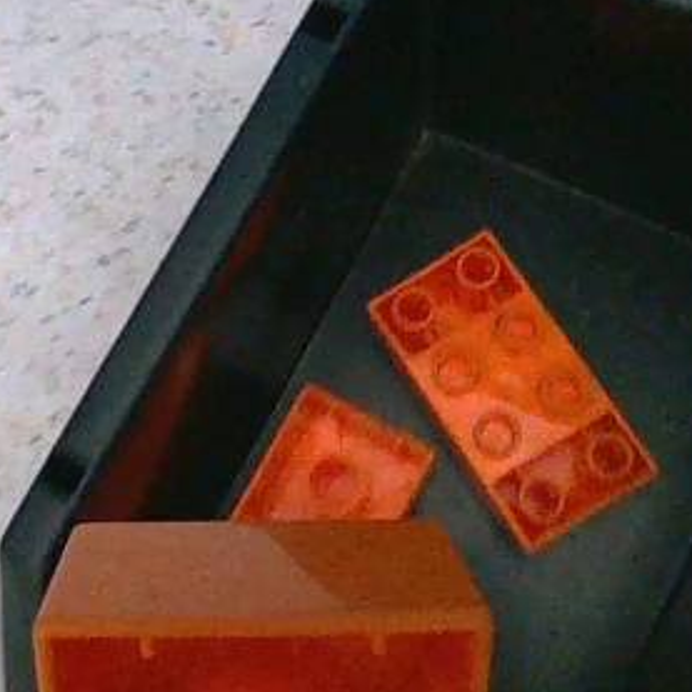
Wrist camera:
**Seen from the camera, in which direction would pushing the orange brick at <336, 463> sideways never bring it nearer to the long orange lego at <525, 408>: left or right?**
left

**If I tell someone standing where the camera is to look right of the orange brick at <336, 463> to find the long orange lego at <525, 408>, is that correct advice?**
yes

